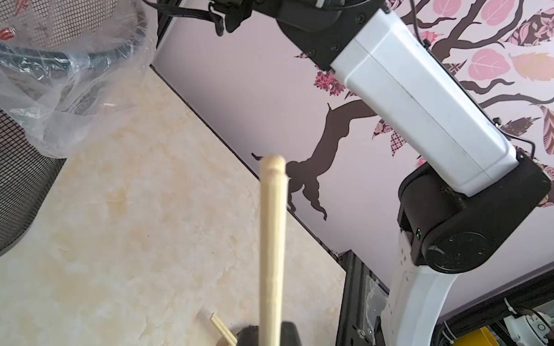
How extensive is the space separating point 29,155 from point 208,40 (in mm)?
612

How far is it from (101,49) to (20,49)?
0.05 m

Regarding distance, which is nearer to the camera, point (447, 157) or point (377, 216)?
point (447, 157)

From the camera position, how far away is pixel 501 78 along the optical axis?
2.000ft

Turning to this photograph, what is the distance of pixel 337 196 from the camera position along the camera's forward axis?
0.80m

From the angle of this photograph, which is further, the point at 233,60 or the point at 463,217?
the point at 233,60

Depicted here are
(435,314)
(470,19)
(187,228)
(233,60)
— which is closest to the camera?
(435,314)

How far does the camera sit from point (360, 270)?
2.667 feet

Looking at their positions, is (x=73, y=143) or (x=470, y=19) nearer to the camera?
(x=73, y=143)

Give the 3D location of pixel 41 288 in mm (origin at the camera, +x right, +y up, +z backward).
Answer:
(-257, -118, -322)

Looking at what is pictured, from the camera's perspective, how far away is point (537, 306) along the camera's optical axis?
0.71 metres

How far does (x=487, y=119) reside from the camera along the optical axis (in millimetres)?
262

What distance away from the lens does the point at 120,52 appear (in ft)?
0.68

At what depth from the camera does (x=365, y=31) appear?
0.698 feet

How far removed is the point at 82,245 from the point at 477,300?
0.86m

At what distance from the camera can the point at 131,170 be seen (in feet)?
1.66

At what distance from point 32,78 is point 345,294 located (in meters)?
0.69

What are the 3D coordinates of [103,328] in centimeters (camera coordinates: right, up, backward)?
(-19.8, -16.6, -34.1)

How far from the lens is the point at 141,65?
24.1 cm

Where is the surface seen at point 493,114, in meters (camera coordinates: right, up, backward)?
(0.428, 0.109, -0.634)

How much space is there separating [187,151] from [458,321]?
0.77m

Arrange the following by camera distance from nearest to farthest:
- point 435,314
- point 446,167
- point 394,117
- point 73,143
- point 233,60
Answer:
point 73,143 < point 394,117 < point 446,167 < point 435,314 < point 233,60

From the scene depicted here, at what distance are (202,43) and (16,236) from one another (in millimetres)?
590
